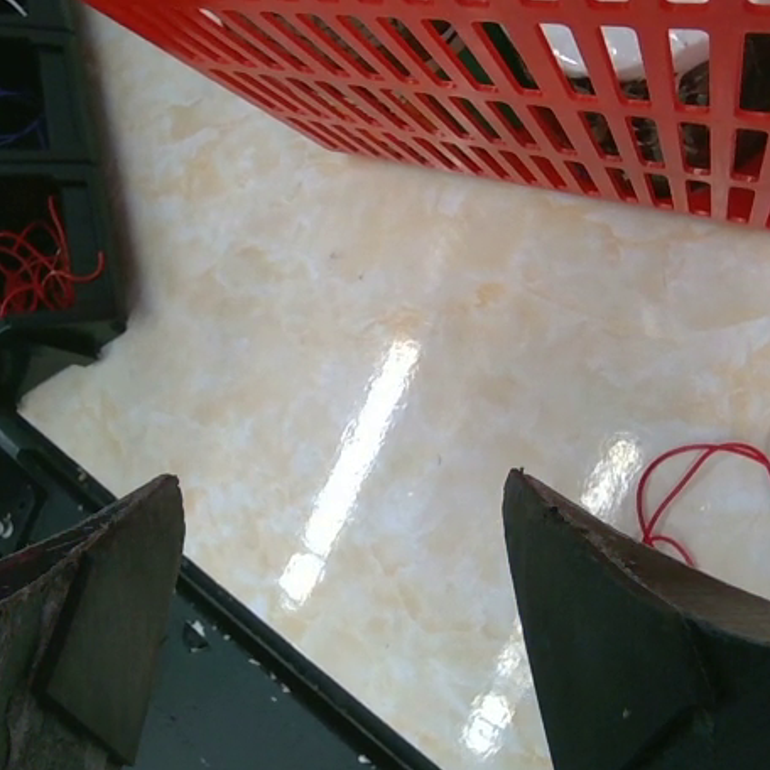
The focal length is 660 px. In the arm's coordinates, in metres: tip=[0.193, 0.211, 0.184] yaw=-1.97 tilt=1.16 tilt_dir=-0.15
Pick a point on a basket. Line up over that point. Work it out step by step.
Basket: at (441, 78)
Where the gripper would land: (536, 516)
Offset right in the picture ≈ 0.007 m (measured in the arm's xy plane; from this camera angle, the point appears left of the landing spot)
Offset up in the picture ≈ 0.137 m
Picture right, in the arm's axes = (cos(yaw), sin(yaw)) = (cos(-1.97), sin(-1.97)) = (-0.389, -0.921)
Picture up, in the arm's axes = (-sin(yaw), cos(yaw)) = (0.921, -0.389)
Move = offset right × picture right + offset up × picture up = 0.007 × (-0.389, -0.921) + 0.137 × (0.921, -0.389) = (0.123, -0.060) m
New position = tip + move = (0.193, 0.211) + (0.123, -0.060) = (0.316, 0.151) m
Distance to move = √(0.123² + (-0.060)²) = 0.137 m
Lined up before moving (within 0.02 m)? 0.137 ≥ 0.02, so no
